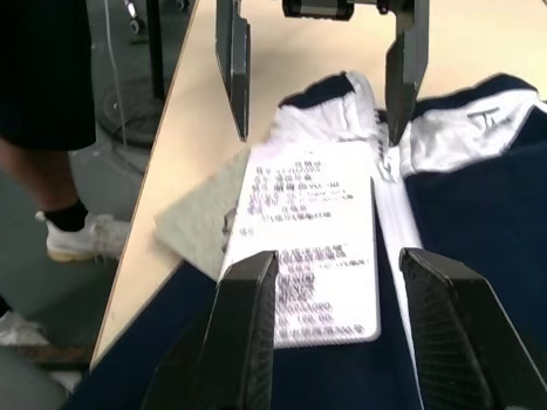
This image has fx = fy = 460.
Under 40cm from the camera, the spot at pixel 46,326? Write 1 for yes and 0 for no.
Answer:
0
